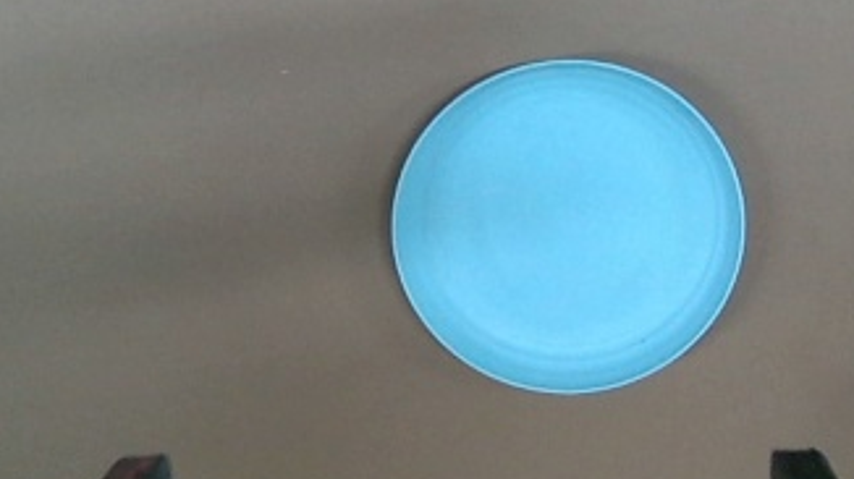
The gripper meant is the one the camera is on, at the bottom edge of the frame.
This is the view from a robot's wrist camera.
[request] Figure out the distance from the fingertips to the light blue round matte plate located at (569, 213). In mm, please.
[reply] 433 mm.
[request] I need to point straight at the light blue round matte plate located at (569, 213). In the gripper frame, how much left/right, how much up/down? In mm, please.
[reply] Right 30 mm and down 58 mm.
